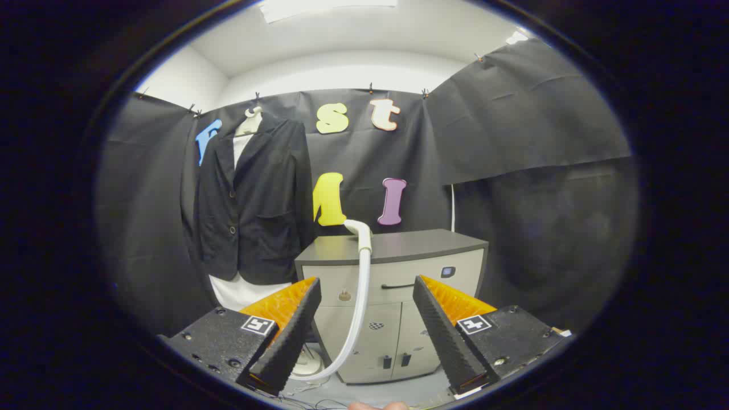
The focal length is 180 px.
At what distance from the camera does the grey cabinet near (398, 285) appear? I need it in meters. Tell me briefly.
Measured from the camera, the grey cabinet near (398, 285) is 0.419 m away.
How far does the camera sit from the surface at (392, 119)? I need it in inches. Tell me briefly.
Looking through the camera, the surface at (392, 119) is about 40.9 in away.
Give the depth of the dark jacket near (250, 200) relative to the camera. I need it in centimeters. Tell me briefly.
The z-distance from the camera to the dark jacket near (250, 200) is 47.6 cm.
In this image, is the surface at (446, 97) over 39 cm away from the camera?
Yes
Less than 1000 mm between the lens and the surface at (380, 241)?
Yes
